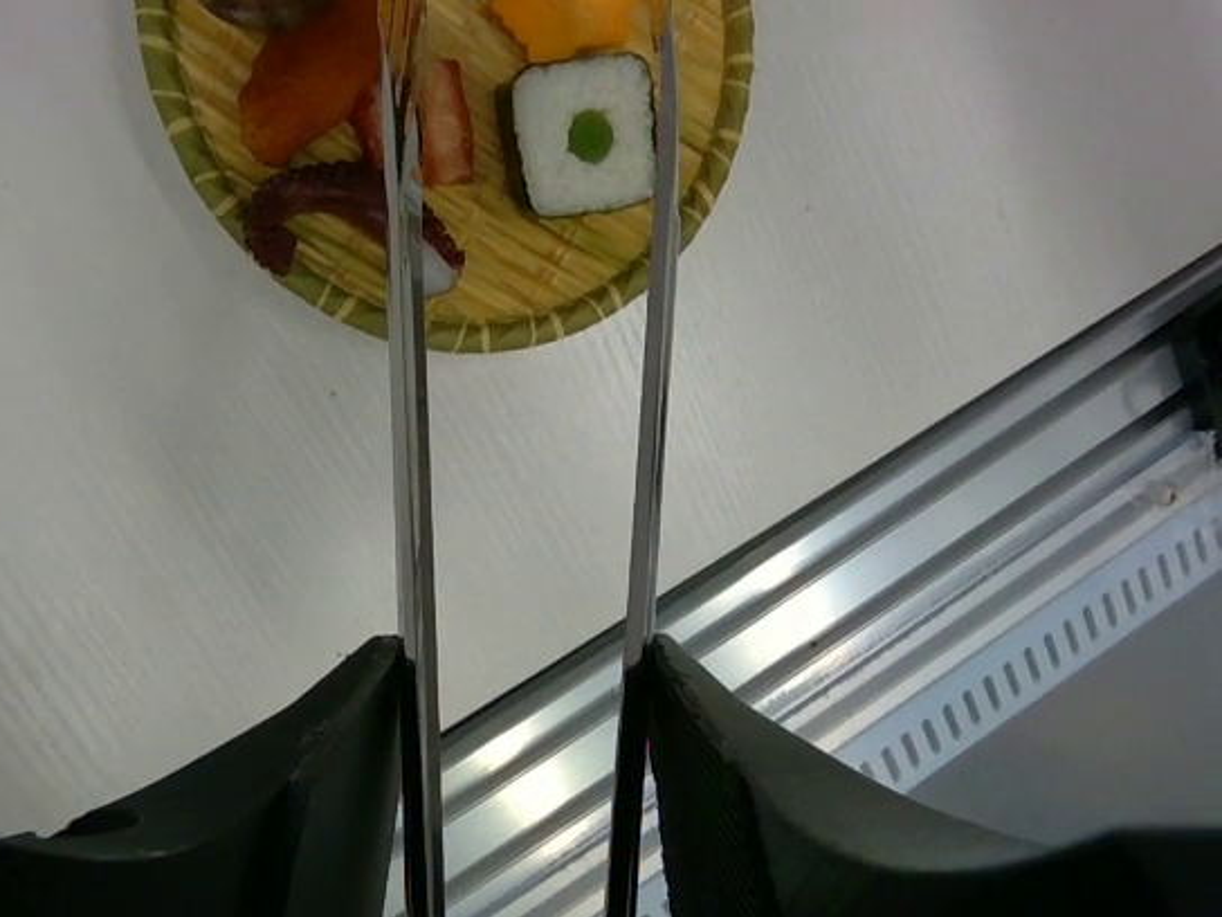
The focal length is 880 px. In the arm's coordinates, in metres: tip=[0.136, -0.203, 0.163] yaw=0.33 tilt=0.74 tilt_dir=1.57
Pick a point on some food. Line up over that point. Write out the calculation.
Food: pixel (576, 122)
Going straight down, the gripper lands at: (400, 521)
Error right in the picture ≈ 0.049 m
Error up in the picture ≈ 0.118 m
Picture right, in the arm's axes = (cos(yaw), sin(yaw)) = (cos(0.33), sin(0.33)) = (0.946, 0.324)
Picture up, in the arm's axes = (-sin(yaw), cos(yaw)) = (-0.324, 0.946)
Move = error right * picture right + error up * picture up = 0.049 * (0.946, 0.324) + 0.118 * (-0.324, 0.946) = (0.008, 0.128) m
Goal = tip + move = (0.136, -0.203) + (0.008, 0.128) = (0.144, -0.075) m
Length of the move = sqrt(0.008^2 + 0.128^2) = 0.128 m
Lined up already (within 0.02 m)? 0.128 >= 0.02, so no
